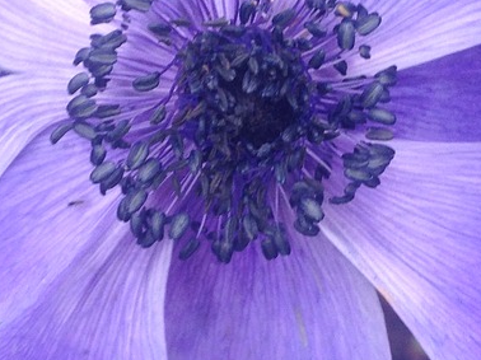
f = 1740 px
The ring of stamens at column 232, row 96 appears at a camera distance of 13 cm.
